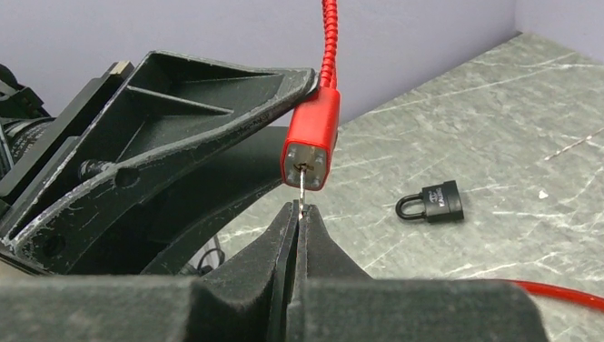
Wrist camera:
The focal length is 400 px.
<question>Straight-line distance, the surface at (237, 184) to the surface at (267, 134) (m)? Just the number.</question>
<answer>0.027</answer>
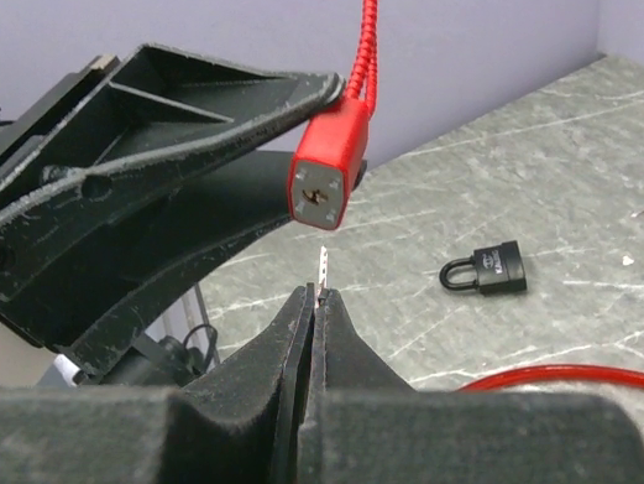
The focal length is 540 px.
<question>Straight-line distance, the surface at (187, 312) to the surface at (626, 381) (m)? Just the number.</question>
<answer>0.485</answer>
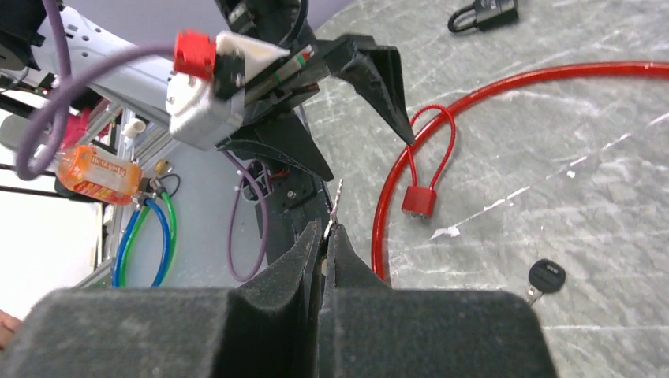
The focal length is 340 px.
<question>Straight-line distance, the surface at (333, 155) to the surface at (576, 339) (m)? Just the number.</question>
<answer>0.359</answer>
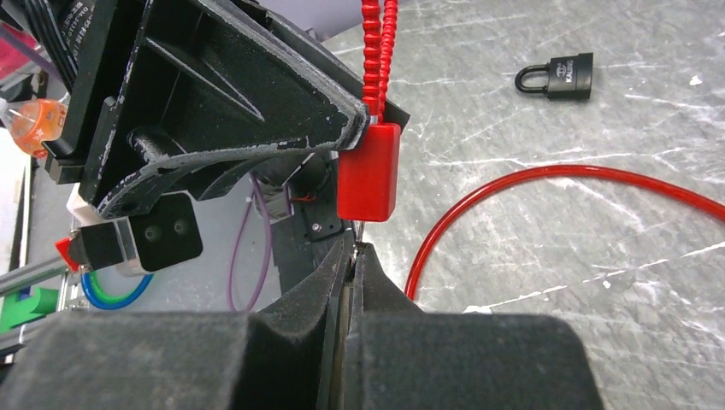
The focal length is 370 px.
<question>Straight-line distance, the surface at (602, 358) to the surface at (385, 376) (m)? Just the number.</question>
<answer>0.426</answer>
